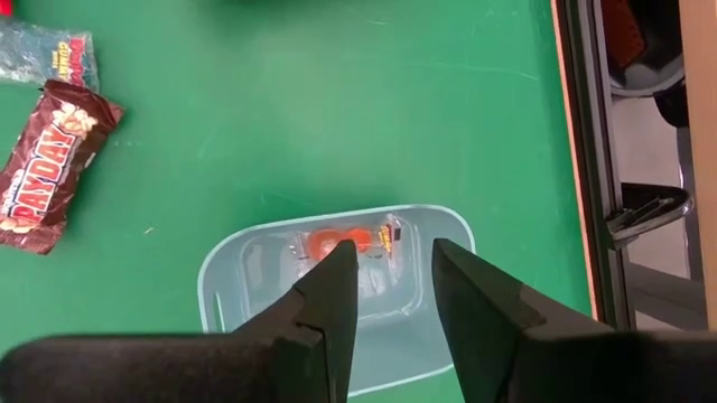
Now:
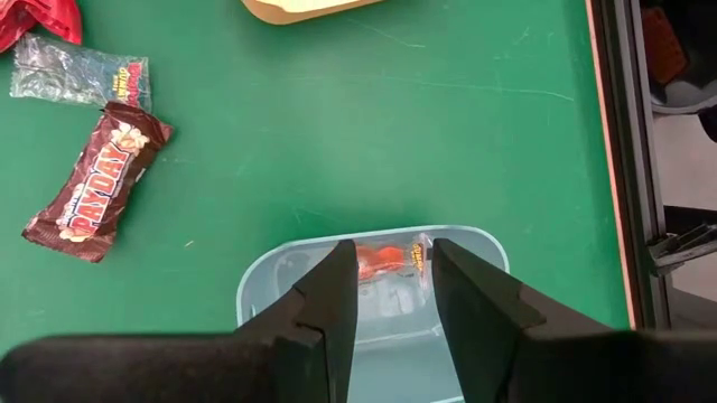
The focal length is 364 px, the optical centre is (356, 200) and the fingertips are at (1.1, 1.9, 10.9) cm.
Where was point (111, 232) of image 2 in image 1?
[60, 221]
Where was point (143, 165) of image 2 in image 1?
[93, 149]
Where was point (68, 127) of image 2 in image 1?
[3, 108]
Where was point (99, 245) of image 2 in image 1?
[46, 236]
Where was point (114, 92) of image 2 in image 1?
[55, 69]
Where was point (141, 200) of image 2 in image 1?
[93, 187]
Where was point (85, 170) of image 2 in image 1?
[25, 155]
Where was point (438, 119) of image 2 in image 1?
[405, 98]
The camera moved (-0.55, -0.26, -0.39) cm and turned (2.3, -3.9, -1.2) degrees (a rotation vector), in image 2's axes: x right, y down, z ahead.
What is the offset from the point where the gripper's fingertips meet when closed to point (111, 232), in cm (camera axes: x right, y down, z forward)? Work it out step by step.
Match in image 1: (60, 221)
Lens distortion: small
Without the rotation = (60, 221) rotated by (-2.3, 3.9, 1.2) degrees = (98, 229)
Disparity in x = 98 − 111 = -13 px
Pixels from centre = 98 − 356 = -258 px
Depth = (focal length × move right − pixels from centre × move ahead) / disparity = (364 × (-0.55) − (-258) × (-0.39)) / (-13) = (-200.2 − 100.62) / (-13) = -300.82 / (-13) = 23.1 cm
Right of the camera ≈ -15.7 cm
Down from the camera ≈ 2.0 cm
From the fingertips = (right, down, depth) − fingertips = (-15.7, 2.0, 23.1) − (1.1, 1.9, 10.9) = (-16.8, 0.1, 12.2) cm
Between the fingers? no
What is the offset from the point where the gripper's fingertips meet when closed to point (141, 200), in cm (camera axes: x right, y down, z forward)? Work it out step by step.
Match in image 1: (93, 187)
Lens distortion: small
Without the rotation = (93, 187) rotated by (-2.3, 3.9, 1.2) degrees = (129, 197)
Disparity in x = 129 − 141 = -12 px
Pixels from centre = 129 − 356 = -227 px
Depth = (focal length × move right − pixels from centre × move ahead) / disparity = (364 × (-0.55) − (-227) × (-0.39)) / (-12) = (-200.2 − 88.53) / (-12) = -288.73 / (-12) = 24.1 cm
Right of the camera = (x − centre x) × depth / focal length = (141 − 356) × 24.1 / 364 = -14.2 cm
Down from the camera = (y − centre y) × depth / focal length = (200 − 200) × 24.1 / 364 = 0.0 cm
From the fingertips = (right, down, depth) − fingertips = (-14.2, 0.0, 24.1) − (1.1, 1.9, 10.9) = (-15.3, -1.9, 13.2) cm
Between the fingers? no
